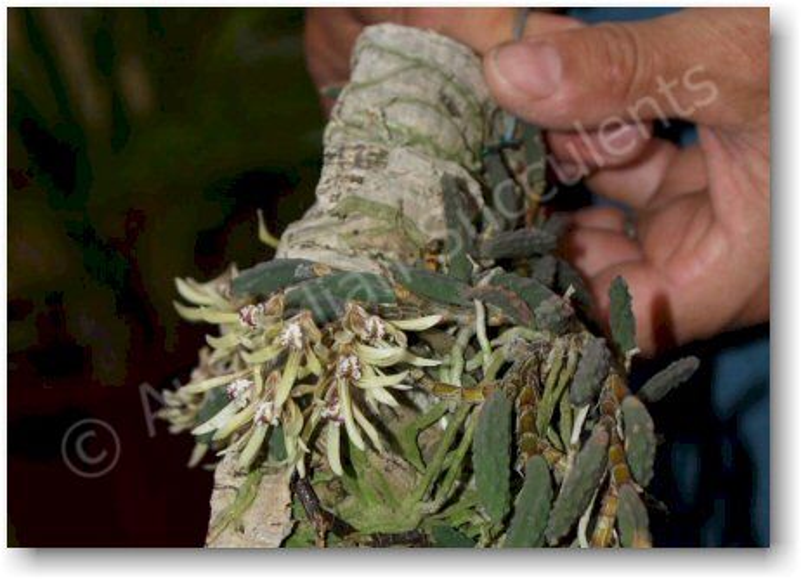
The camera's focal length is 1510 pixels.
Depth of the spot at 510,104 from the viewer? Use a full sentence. In this image, the depth of the spot at 510,104 is roughly 50.7 cm.
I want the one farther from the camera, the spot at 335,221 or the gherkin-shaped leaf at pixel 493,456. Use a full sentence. Of the two, the spot at 335,221 and the gherkin-shaped leaf at pixel 493,456, the farther is the spot at 335,221.
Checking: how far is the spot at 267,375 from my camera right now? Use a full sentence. The spot at 267,375 has a depth from the camera of 38.6 cm.
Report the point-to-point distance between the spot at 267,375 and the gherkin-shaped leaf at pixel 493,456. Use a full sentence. The straight-line distance between the spot at 267,375 and the gherkin-shaped leaf at pixel 493,456 is 6.4 cm.
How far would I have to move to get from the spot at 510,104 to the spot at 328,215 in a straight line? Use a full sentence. Measured point to point, the spot at 510,104 and the spot at 328,215 are 9.5 cm apart.
